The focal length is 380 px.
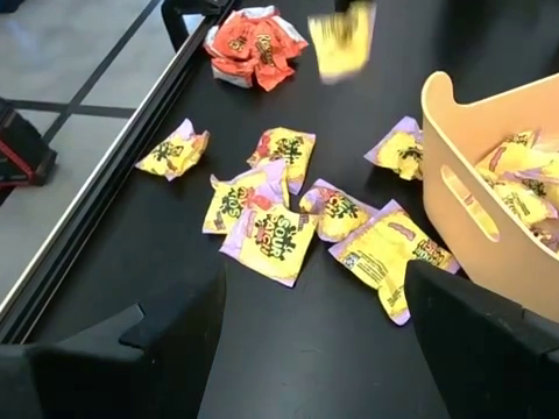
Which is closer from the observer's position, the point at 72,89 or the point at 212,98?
the point at 212,98

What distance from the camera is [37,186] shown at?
166.8cm

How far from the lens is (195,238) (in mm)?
362

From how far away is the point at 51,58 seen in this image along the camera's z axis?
2.305 metres

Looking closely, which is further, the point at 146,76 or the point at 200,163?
the point at 146,76

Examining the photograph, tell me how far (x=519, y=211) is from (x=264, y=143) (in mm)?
235

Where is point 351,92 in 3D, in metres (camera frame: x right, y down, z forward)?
(0.085, -0.139, 0.448)

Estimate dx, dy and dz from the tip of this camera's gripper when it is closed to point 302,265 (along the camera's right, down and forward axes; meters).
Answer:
(0.008, 0.029, 0.216)

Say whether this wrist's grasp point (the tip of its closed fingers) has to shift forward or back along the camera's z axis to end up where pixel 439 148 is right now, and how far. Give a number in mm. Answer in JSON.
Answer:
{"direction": "forward", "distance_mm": 141}

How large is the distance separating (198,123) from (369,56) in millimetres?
234

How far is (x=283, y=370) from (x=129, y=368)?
0.249 metres

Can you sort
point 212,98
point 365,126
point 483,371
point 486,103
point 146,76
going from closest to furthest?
point 483,371 → point 486,103 → point 365,126 → point 212,98 → point 146,76

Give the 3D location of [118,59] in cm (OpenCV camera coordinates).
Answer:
(-92.9, -86.2, 217.6)

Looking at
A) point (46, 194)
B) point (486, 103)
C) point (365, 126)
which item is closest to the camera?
point (486, 103)

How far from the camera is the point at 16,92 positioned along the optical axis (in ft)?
7.046

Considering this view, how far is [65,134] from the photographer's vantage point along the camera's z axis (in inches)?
72.78

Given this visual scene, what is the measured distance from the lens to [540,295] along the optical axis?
0.215 m

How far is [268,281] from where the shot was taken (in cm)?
32.3

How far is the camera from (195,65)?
52.4 cm

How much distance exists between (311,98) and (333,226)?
203 mm

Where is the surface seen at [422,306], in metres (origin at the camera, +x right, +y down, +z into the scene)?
(0.036, 0.025, 0.095)

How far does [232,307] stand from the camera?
1.032 feet

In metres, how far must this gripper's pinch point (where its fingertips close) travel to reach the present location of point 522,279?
0.173

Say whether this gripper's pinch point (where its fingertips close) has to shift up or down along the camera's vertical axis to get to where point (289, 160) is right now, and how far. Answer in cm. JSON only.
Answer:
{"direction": "up", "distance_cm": 7.0}

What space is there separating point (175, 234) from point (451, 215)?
247 millimetres

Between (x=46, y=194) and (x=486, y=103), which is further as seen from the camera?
(x=46, y=194)

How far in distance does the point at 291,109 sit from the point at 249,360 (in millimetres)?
284
